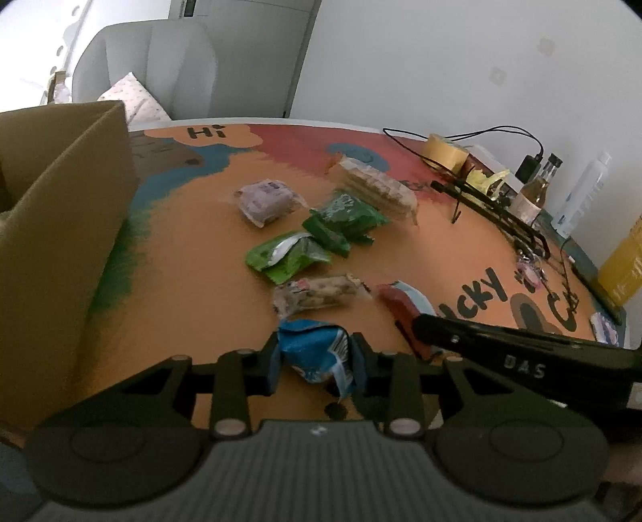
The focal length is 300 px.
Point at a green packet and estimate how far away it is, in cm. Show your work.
Pixel: (286, 254)
Opposite edges: (255, 270), (317, 244)
Apparent span = sqrt((317 - 255)**2 + (270 - 244)**2) = 67 px
True span ~ 4.7 cm
Distance = focal length * true span / apparent span = 300 * 4.7 / 67 = 21.0 cm
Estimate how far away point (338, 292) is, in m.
0.199
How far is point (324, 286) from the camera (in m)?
0.196
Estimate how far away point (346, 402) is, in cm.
16.3
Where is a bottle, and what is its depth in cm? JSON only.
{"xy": [571, 220], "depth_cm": 48.1}
